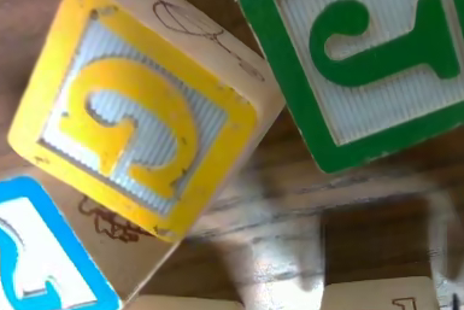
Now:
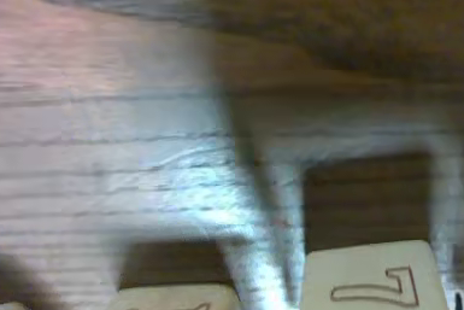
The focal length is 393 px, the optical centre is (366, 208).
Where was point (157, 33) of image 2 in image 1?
out of view
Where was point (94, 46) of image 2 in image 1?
out of view
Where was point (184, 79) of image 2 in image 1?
out of view
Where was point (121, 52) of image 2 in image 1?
out of view
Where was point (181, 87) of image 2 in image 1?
out of view
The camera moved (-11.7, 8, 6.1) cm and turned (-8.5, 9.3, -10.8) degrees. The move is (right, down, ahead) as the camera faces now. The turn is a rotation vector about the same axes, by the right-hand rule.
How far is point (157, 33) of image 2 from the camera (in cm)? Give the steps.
Match in image 1: out of view, so can't triangulate
Depth ≈ 6.5 cm
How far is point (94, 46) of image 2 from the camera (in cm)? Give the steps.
Match in image 1: out of view, so can't triangulate
Depth ≈ 6.6 cm
